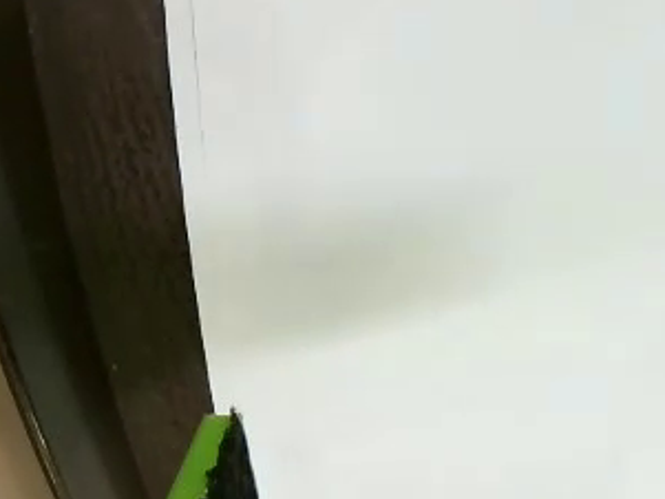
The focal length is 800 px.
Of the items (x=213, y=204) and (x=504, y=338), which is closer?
(x=213, y=204)

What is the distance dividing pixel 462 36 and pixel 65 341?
0.377ft

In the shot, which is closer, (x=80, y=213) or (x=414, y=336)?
(x=80, y=213)

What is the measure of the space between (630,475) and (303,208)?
167mm

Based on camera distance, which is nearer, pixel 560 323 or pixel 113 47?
pixel 113 47

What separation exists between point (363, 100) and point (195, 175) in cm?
4.1

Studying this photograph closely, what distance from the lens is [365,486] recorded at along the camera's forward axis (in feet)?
0.73

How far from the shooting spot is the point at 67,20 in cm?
15.3

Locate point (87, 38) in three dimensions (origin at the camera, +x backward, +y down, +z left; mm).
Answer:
(-156, -42, 51)

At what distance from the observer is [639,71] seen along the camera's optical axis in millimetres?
199

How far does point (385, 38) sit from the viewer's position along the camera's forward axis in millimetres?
172

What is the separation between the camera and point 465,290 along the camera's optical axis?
0.679 ft

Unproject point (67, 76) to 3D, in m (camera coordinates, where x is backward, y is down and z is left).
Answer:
(-0.158, -0.035, 0.056)

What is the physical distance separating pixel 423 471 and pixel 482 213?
0.08 metres

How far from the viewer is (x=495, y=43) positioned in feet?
0.60

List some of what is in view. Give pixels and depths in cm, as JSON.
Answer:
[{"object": "sheet", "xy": [498, 124], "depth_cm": 19.1}]

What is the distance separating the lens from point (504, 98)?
0.19m

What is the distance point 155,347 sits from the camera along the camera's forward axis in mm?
189
